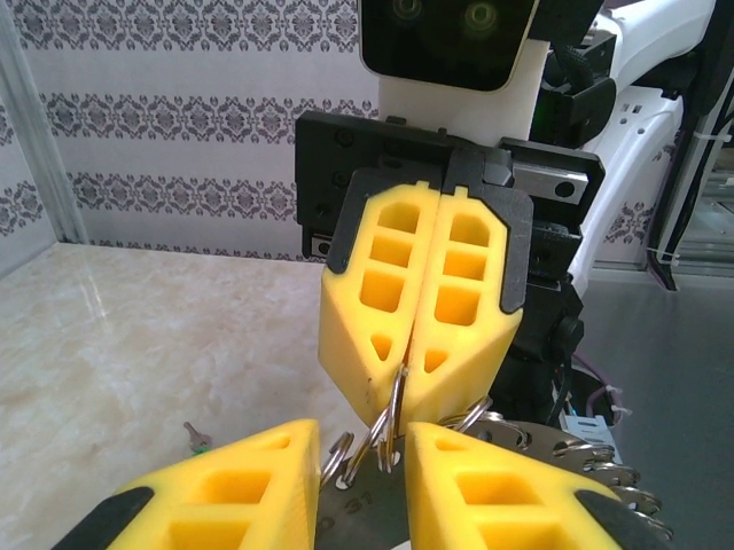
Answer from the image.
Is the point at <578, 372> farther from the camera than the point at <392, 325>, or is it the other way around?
The point at <578, 372>

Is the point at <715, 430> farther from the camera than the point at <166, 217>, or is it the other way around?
The point at <166, 217>

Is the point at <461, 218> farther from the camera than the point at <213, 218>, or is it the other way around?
The point at <213, 218>

